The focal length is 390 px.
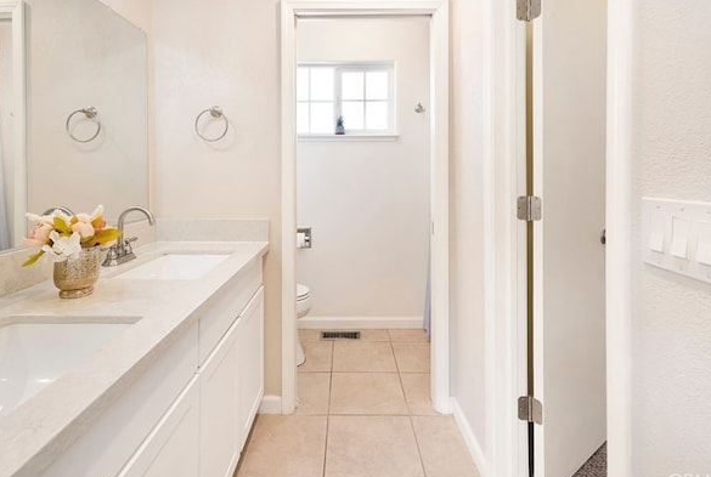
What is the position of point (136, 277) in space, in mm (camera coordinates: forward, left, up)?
(1524, 872, -154)

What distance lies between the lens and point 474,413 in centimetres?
172

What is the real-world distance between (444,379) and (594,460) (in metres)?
0.68

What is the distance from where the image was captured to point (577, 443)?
1494 mm

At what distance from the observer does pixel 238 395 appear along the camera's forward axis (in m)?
1.50

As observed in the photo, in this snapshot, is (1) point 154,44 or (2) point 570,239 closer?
(2) point 570,239

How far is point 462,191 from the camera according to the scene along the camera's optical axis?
186 centimetres

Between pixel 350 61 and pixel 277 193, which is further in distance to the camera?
pixel 350 61

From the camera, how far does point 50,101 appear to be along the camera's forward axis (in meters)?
1.29

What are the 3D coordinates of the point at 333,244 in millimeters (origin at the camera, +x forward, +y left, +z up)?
(3222, 185, -48)

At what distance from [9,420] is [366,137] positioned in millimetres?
2880

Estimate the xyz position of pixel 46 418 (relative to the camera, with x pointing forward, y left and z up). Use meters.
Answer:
(0.53, 0.43, -0.25)

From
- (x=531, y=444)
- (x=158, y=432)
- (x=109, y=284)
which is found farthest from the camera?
(x=531, y=444)

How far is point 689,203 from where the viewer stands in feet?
2.06

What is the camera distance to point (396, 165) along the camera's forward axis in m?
3.17

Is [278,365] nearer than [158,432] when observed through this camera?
No

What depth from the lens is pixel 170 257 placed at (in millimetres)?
1828

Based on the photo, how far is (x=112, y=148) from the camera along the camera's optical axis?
1658 millimetres

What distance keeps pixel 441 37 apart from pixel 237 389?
1874mm

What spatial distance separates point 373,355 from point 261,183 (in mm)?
1466

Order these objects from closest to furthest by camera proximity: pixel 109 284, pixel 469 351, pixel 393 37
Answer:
pixel 109 284 < pixel 469 351 < pixel 393 37

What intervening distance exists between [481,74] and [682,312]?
47.1 inches

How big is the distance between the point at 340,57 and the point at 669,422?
307cm
